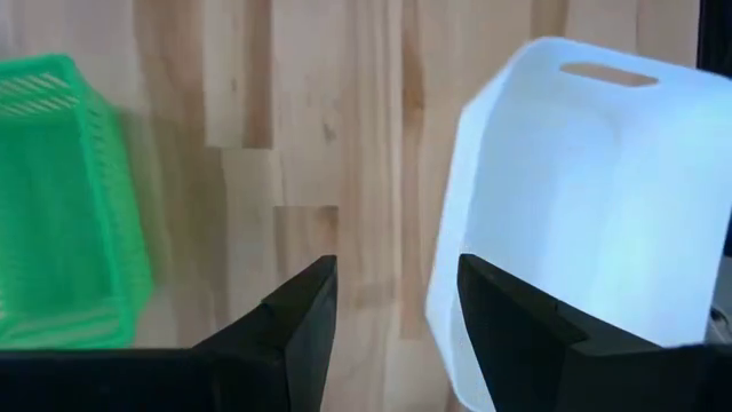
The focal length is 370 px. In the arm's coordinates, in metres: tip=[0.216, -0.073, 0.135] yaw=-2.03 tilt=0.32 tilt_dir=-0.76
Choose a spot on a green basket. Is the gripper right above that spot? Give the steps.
Green basket: at (63, 206)
Spot straight below the gripper: (361, 226)
Gap right in the image ≈ -0.200 m
Gap up in the image ≈ 0.015 m
Image right, in the arm's axes = (cos(yaw), sin(yaw)) = (cos(-2.03), sin(-2.03)) = (-0.443, -0.896)
Image up, in the arm's axes = (-sin(yaw), cos(yaw)) = (0.896, -0.443)
Move = gap right × image right + gap up × image up = -0.200 × (-0.443, -0.896) + 0.015 × (0.896, -0.443) = (0.102, 0.173) m
Target = tip + move = (0.216, -0.073) + (0.102, 0.173) = (0.318, 0.100) m
Length of the move = √(0.102² + 0.173²) = 0.201 m
Lined up (within 0.02 m)? 0.201 ≥ 0.02, so no
